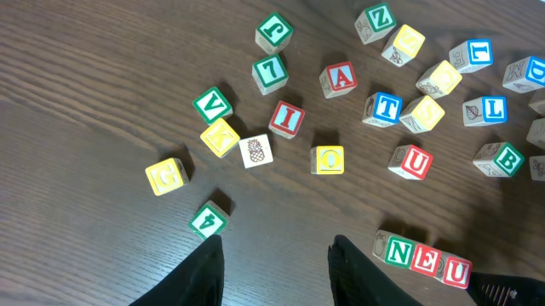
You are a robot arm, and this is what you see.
Quick one: depth of the yellow-faced cube located at (220, 137)? A rough figure will do. approx. 28 cm
Does a 2 cm opening suffice to grasp the yellow-faced cube located at (220, 137) across its width? no
The yellow cube located at (422, 114) is how far from the camera? A rough figure will do. approx. 31 cm
Edge to edge, how wide is the pineapple-picture cube located at (256, 152)? A rough figure will do. approx. 3 cm
